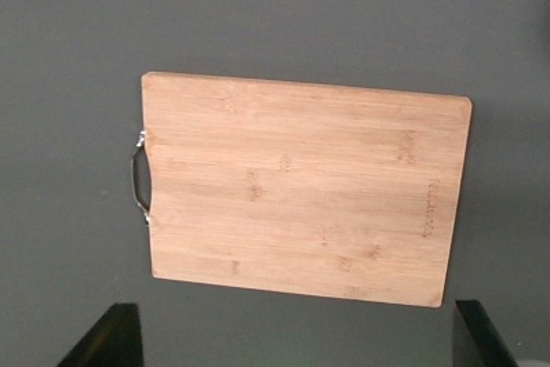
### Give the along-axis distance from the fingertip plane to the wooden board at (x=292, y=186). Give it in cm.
39.7

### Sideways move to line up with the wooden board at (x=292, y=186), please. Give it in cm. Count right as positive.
-3.2

